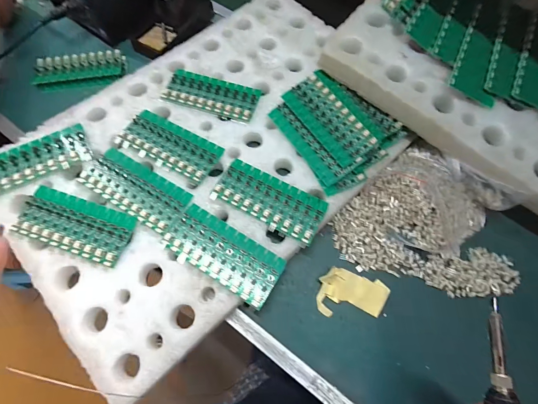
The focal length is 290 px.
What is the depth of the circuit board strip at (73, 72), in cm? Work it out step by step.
Edges: (33, 76), (127, 65)
Physical size ≈ 15.8 cm
Apparent size = √((127 − 33)² + (76 − 65)²) = 95 px
Depth = focal length × physical size ÷ apparent size = 290 × 15.8 ÷ 95 = 48.2 cm
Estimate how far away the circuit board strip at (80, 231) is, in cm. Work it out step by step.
Edges: (24, 205), (128, 244)
Physical size ≈ 13.4 cm
Apparent size = √((128 − 24)² + (244 − 205)²) = 111 px
Depth = focal length × physical size ÷ apparent size = 290 × 13.4 ÷ 111 = 35.0 cm
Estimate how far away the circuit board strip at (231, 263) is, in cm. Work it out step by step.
Edges: (172, 223), (273, 288)
Physical size ≈ 13.9 cm
Apparent size = √((273 − 172)² + (288 − 223)²) = 120 px
Depth = focal length × physical size ÷ apparent size = 290 × 13.9 ÷ 120 = 33.6 cm
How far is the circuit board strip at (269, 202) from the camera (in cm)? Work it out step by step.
Edges: (219, 178), (319, 225)
Physical size ≈ 13.9 cm
Apparent size = √((319 − 219)² + (225 − 178)²) = 110 px
Depth = focal length × physical size ÷ apparent size = 290 × 13.9 ÷ 110 = 36.6 cm
